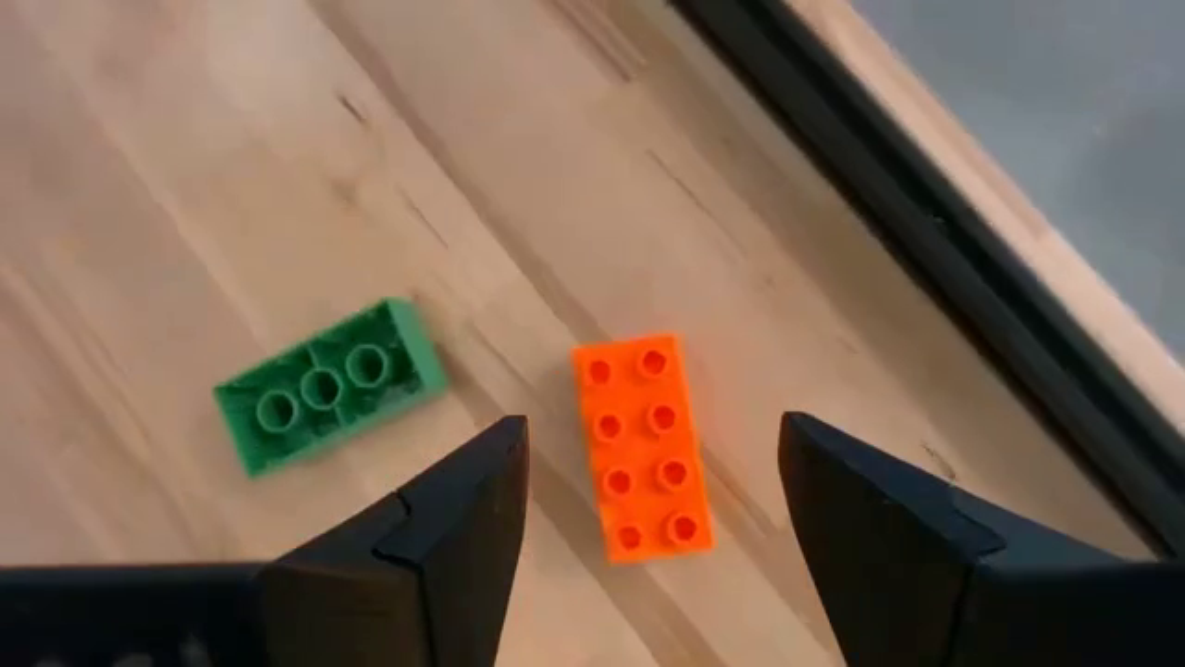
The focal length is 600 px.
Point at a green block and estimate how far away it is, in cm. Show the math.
Location: (360, 373)
Edges: (231, 436), (427, 339)
Size in the image = √((427 − 231)² + (436 − 339)²) = 219 px
Physical size ≈ 6.7 cm
Depth = focal length × physical size / size in the image = 600 × 6.7 / 219 = 18.4 cm
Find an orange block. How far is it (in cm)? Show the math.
Location: (636, 401)
Edges: (623, 341), (662, 554)
Size in the image = √((662 − 623)² + (554 − 341)²) = 217 px
Physical size ≈ 6.3 cm
Depth = focal length × physical size / size in the image = 600 × 6.3 / 217 = 17.4 cm
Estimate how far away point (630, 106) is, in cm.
20.4
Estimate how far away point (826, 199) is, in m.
0.197
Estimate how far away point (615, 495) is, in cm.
17.3
